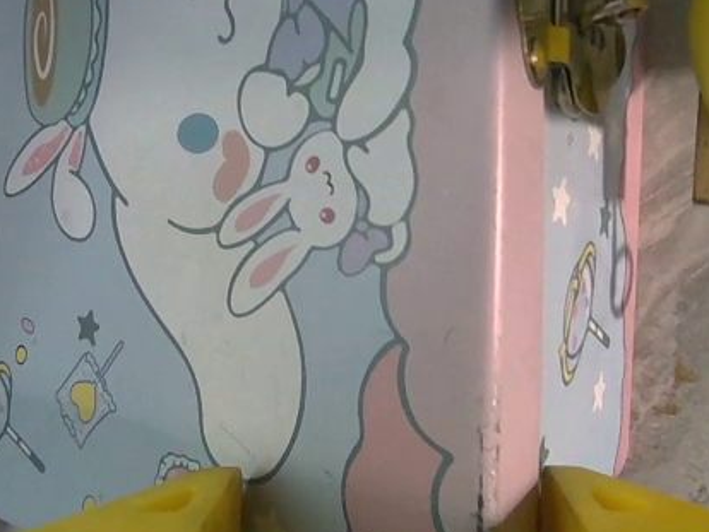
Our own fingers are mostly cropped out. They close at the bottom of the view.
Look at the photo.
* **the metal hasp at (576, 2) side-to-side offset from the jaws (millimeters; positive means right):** 23
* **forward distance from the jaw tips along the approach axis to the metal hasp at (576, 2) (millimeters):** 20
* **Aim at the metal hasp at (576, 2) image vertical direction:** up
